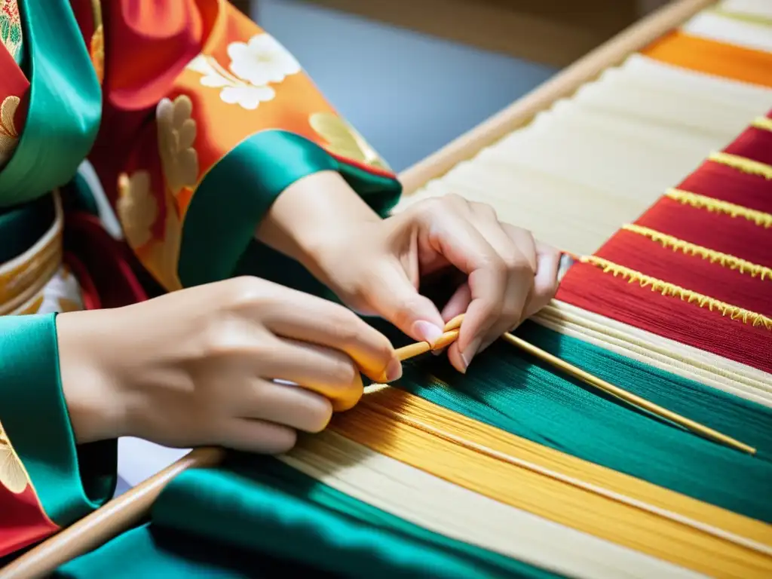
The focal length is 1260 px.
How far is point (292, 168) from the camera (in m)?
0.650
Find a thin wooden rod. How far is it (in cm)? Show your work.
Location: (612, 391)
Edges: (451, 320), (754, 453)
Apparent size = √((754 - 451)² + (453 - 320)²) = 331 px
Physical size ≈ 15.0 cm
Distance from the camera = focal length × physical size / apparent size = 1260 × 15.0 / 331 = 57.1 cm
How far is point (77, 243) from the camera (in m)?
0.743
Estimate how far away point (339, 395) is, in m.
0.531
